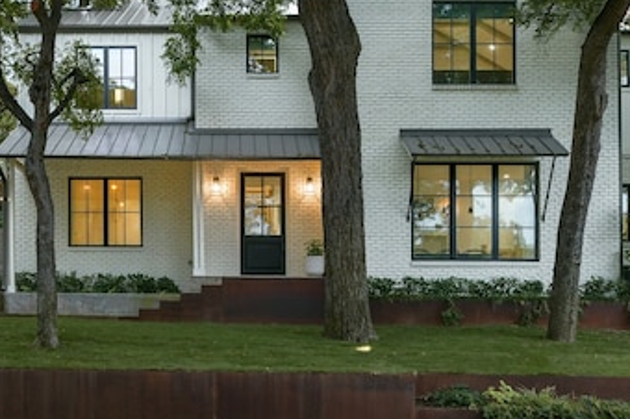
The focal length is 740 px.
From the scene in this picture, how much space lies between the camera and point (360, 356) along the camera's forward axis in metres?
10.1

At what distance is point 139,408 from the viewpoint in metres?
9.01

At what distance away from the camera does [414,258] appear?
15.6 m

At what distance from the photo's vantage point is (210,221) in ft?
53.2

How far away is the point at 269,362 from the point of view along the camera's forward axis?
9653 mm

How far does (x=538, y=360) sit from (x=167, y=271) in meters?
8.83

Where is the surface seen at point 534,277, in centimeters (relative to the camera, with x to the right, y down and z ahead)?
(456, 140, 1547)

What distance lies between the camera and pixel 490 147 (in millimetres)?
14738

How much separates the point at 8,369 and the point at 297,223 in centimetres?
804

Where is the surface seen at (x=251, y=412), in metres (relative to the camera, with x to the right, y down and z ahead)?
(-0.76, 2.41, 8.98)

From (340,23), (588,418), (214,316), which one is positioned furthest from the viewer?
(214,316)

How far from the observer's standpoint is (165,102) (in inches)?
666

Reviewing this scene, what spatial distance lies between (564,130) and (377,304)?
218 inches

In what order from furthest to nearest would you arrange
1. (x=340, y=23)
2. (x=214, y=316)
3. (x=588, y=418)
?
1. (x=214, y=316)
2. (x=340, y=23)
3. (x=588, y=418)

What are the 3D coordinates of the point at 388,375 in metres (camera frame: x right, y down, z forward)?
(0.87, 1.96, 8.89)

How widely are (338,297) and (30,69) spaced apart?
671cm

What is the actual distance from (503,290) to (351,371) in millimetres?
6863

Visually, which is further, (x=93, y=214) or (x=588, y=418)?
(x=93, y=214)

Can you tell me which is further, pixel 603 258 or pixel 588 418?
pixel 603 258

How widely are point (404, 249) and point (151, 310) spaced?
5.32 meters

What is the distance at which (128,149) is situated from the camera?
15.3 meters

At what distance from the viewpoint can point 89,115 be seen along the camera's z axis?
41.8ft

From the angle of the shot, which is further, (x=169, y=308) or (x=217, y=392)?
(x=169, y=308)
